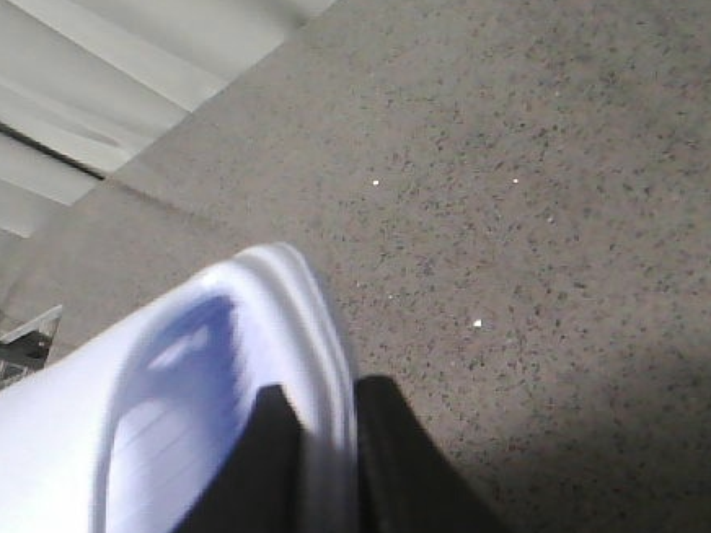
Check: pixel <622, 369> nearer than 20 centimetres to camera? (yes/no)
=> no
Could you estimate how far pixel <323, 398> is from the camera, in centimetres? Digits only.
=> 10.6
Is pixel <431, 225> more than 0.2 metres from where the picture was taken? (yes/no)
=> yes
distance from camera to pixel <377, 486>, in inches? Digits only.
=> 3.4
